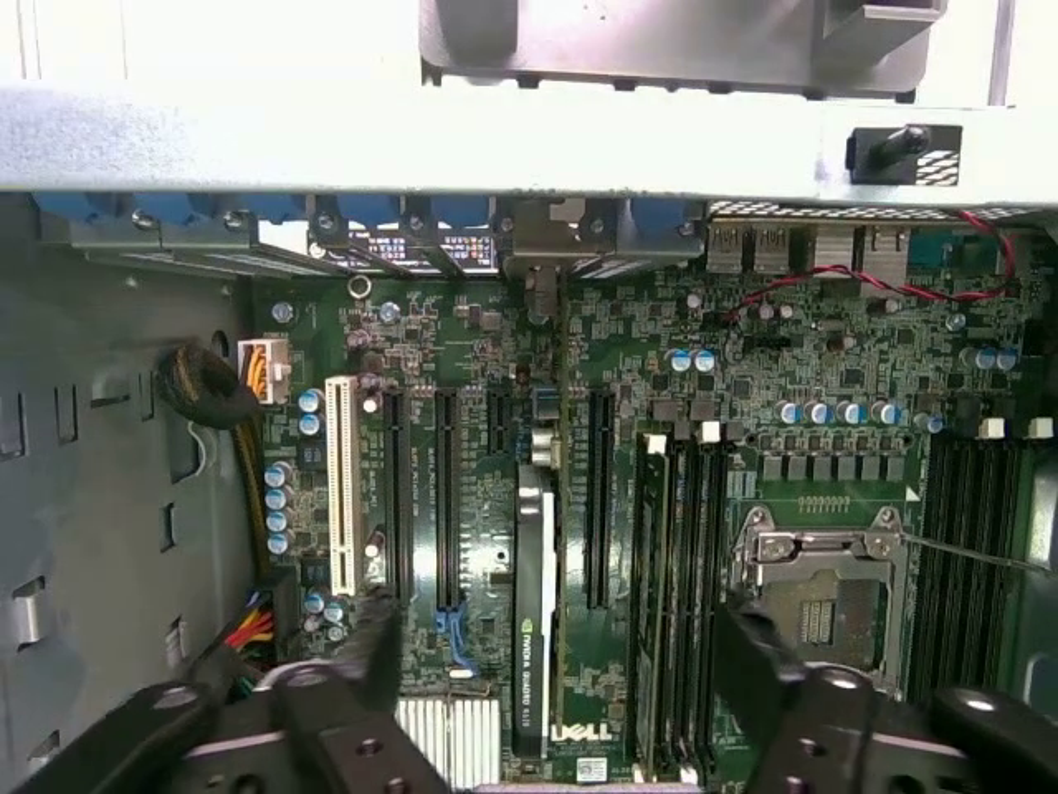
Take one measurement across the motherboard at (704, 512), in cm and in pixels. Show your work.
True size ≈ 31.3 cm
Endpoints: (270, 512), (1024, 512)
Apparent size = 1024 − 270 = 754 px
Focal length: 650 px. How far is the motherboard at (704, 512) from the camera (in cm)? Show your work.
Distance = focal length × true size / apparent size = 650 × 31.3 / 754 = 27.0 cm
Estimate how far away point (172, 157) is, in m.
0.103
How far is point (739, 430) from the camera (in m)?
0.248
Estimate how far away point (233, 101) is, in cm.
10.2
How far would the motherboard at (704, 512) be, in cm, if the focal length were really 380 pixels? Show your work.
Distance = focal length × true size / apparent size = 380 × 31.3 / 754 = 15.8 cm
